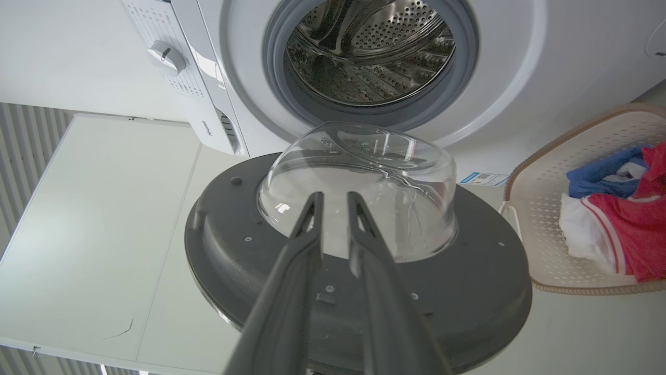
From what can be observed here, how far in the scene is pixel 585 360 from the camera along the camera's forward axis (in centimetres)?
46.2

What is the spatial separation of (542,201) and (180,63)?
2.383 feet

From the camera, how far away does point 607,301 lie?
1.442 feet

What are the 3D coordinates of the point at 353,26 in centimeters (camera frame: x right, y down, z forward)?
(6.5, -45.7, 72.9)

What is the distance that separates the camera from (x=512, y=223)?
0.513 meters

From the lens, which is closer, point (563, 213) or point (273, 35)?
point (273, 35)

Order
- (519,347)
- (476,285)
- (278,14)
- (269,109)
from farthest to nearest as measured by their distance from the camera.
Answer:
(519,347) → (269,109) → (278,14) → (476,285)

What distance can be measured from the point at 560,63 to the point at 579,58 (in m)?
0.024

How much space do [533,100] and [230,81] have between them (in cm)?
50.9

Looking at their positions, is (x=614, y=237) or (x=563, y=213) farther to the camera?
(x=563, y=213)

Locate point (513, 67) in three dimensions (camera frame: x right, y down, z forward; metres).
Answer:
(0.280, -0.181, 0.382)

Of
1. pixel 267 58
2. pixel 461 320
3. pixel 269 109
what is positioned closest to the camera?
pixel 461 320

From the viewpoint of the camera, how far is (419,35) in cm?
72.5

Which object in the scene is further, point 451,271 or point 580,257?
point 580,257

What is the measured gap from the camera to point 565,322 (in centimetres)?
51.5

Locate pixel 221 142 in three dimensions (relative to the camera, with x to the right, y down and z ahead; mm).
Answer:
(-262, -104, 617)

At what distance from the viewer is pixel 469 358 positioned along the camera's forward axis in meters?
0.214

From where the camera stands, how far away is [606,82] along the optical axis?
0.373m

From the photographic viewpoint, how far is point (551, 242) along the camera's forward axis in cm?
49.1

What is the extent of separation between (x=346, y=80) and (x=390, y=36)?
0.581ft

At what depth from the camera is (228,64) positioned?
0.404 meters

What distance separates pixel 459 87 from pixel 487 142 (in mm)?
170

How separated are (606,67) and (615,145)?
130mm
